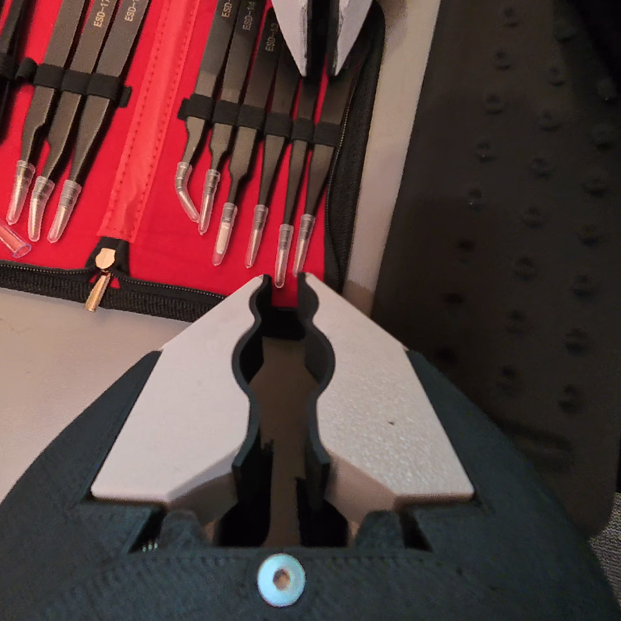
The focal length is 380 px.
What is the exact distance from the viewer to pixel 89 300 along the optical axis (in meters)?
0.140

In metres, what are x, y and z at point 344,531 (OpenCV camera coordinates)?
(0.012, 0.084, 0.143)

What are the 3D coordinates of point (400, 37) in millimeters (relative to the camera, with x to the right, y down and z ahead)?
(42, -131, 188)

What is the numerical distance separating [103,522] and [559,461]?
0.147 m

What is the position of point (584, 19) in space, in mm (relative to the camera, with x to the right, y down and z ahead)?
(116, -125, 175)

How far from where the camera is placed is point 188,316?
5.72 inches

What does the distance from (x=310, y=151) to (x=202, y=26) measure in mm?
77

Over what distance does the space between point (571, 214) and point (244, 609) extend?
17.4cm

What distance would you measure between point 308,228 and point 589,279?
4.31 inches

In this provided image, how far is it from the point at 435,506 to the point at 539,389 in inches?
4.00

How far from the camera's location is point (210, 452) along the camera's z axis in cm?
6.8

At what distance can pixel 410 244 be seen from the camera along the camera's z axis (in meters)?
0.154

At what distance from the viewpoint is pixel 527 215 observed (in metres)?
0.156

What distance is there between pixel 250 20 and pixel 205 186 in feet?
0.272

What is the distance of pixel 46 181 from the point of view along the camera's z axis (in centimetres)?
14.5

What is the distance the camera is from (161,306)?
0.474 ft

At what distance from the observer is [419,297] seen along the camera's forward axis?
147 mm

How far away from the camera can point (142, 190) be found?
6.01 inches
